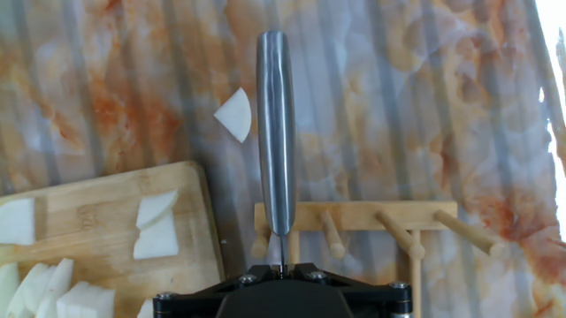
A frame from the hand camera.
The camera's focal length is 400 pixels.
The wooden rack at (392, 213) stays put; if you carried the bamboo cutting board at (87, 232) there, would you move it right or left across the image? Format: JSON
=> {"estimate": "right"}
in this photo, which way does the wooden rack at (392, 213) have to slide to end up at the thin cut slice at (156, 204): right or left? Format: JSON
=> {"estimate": "left"}
